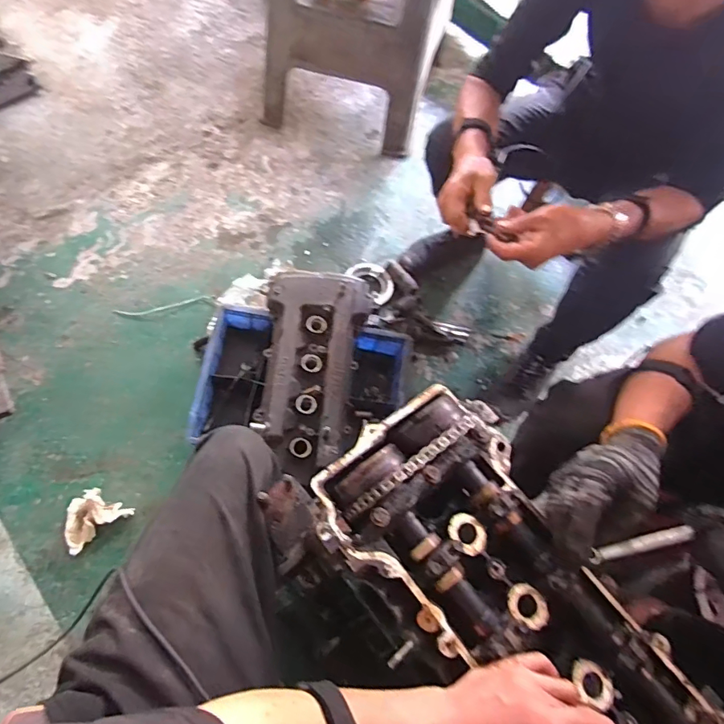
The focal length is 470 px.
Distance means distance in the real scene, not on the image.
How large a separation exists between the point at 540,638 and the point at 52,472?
0.961 meters

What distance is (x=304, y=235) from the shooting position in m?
1.286

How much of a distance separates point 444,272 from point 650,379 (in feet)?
2.208

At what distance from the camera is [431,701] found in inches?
15.15

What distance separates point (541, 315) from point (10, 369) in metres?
1.294

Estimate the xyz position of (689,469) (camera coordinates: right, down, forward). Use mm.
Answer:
(546, 190, 873)

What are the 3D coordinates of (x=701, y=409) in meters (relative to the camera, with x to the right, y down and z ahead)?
(0.550, 0.085, 0.858)

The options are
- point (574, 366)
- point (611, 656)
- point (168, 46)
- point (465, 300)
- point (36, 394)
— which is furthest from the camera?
point (168, 46)

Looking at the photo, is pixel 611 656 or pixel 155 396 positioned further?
pixel 155 396

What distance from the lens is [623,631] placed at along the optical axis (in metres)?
0.478

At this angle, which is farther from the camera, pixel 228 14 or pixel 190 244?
pixel 228 14

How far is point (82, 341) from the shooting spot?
106.7 centimetres

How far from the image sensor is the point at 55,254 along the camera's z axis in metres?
1.149

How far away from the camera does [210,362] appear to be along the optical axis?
0.986 metres

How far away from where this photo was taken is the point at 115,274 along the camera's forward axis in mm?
1153

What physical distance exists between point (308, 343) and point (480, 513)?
21.69 inches

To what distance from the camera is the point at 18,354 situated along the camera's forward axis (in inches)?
39.96

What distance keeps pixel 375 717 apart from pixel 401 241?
3.730 feet

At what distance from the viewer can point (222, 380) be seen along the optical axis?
100.9 cm

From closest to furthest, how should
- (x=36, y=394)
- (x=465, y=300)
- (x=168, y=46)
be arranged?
(x=36, y=394) → (x=465, y=300) → (x=168, y=46)

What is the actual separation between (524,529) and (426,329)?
717mm

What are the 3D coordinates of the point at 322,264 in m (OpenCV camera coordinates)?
(-0.110, -0.244, 1.250)

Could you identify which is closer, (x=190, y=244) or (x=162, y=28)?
(x=190, y=244)
